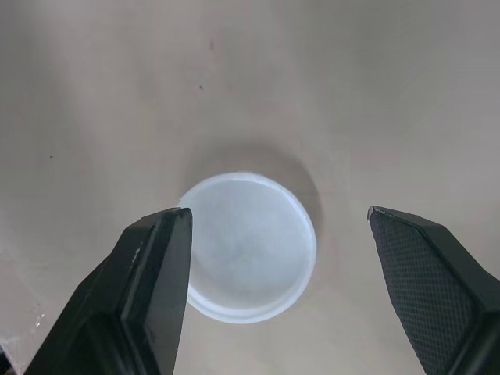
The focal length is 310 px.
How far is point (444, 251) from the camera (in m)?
0.067
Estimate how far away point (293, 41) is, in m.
0.126
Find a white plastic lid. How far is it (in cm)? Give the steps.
Pixel: (254, 257)
Endpoints: (243, 173), (255, 321)
Size in pixels = sqrt((255 - 243)**2 + (321 - 173)**2) = 148 px
Real size ~ 6.1 cm
Distance from the camera = focal length * real size / size in pixels = 310 * 6.1 / 148 = 12.8 cm
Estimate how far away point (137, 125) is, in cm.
13.4
